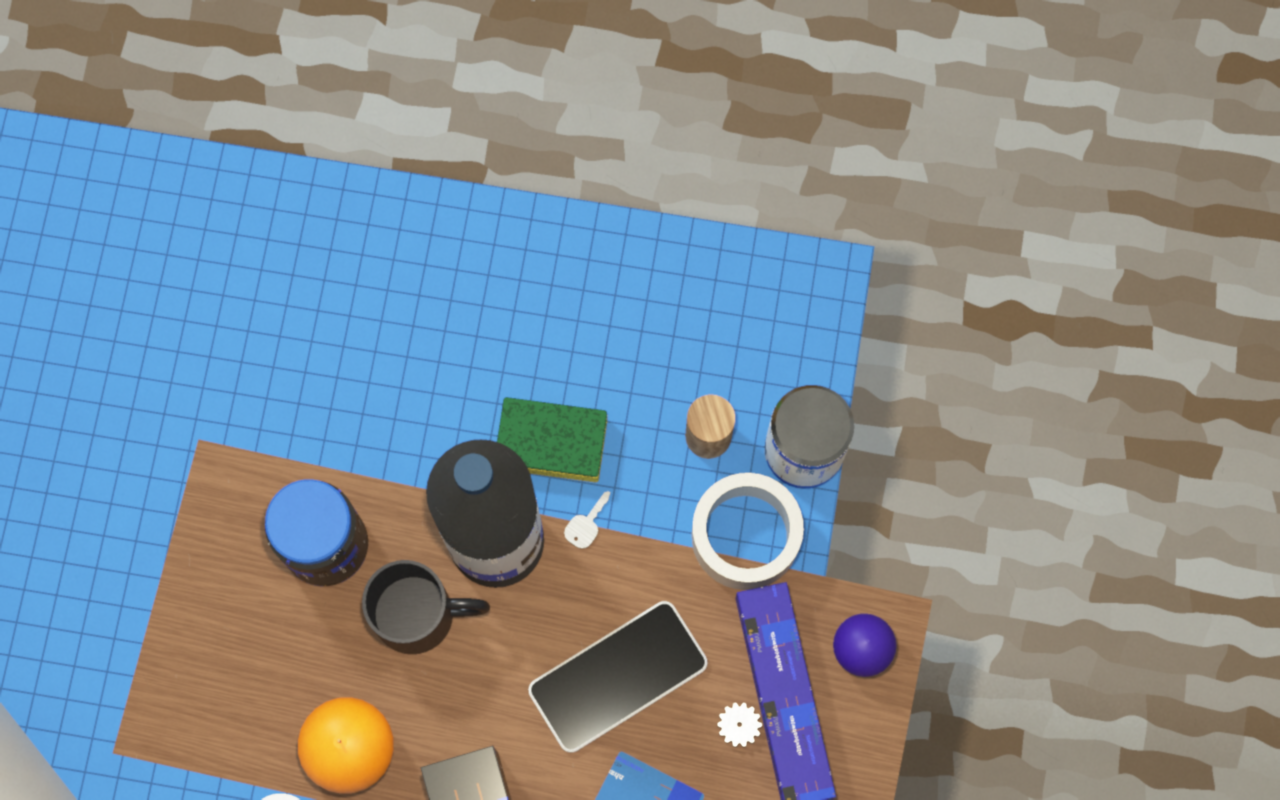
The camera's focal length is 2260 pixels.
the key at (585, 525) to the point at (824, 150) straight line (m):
1.21
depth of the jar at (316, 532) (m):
1.96
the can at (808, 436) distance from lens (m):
1.99
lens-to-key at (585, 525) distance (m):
2.08
